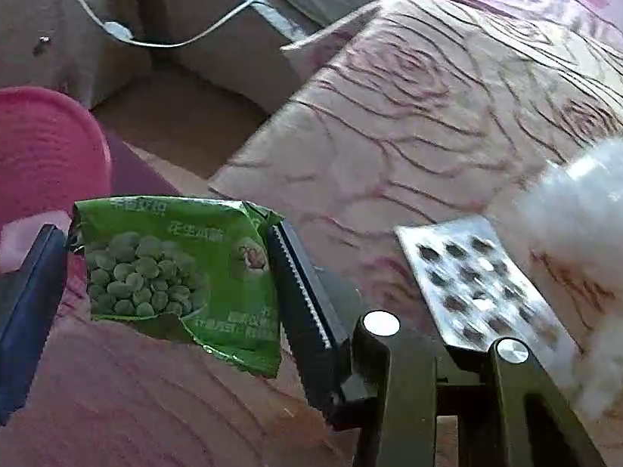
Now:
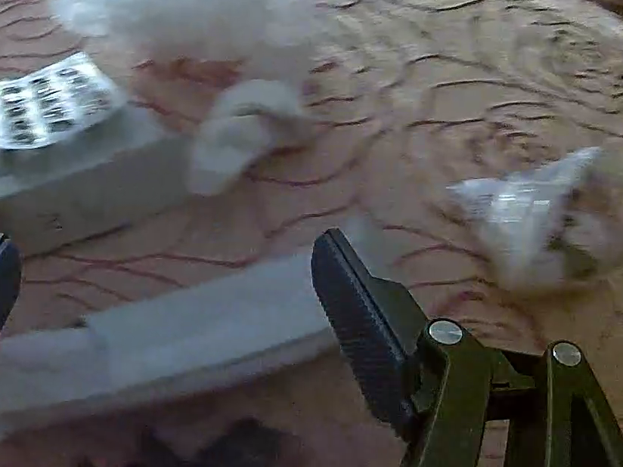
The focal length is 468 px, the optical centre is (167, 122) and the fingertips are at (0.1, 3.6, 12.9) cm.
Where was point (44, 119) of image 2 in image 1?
[477, 308]
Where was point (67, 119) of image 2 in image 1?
[506, 322]
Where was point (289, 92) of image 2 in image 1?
out of view
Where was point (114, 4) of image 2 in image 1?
[574, 216]
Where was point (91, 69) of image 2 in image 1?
[502, 248]
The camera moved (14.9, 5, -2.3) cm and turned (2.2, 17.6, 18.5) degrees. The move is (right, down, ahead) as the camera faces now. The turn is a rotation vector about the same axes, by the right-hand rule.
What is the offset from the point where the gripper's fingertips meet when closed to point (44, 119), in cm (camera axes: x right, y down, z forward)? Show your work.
Same point in image 1: (477, 308)
Lens distortion: too large to triangulate
Depth ≈ 18.7 cm
Right of the camera = (x - centre x) × depth / focal length = (44 - 167) × 18.7 / 468 = -4.9 cm
Down from the camera = (y - centre y) × depth / focal length = (119 - 122) × 18.7 / 468 = -0.1 cm
From the fingertips = (right, down, depth) - fingertips = (-4.9, -0.1, 18.7) - (0.1, 3.6, 12.9) = (-5.0, -3.7, 5.8) cm
Is that point where the fingertips would close? no
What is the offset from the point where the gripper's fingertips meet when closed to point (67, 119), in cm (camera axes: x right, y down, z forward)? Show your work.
Same point in image 1: (506, 322)
Lens distortion: too large to triangulate
Depth ≈ 18.0 cm
Right of the camera = (x - centre x) × depth / focal length = (67 - 167) × 18.0 / 468 = -3.8 cm
Down from the camera = (y - centre y) × depth / focal length = (119 - 122) × 18.0 / 468 = -0.1 cm
From the fingertips = (right, down, depth) - fingertips = (-3.8, -0.1, 18.0) - (0.1, 3.6, 12.9) = (-3.9, -3.7, 5.1) cm
Is that point where the fingertips would close? no
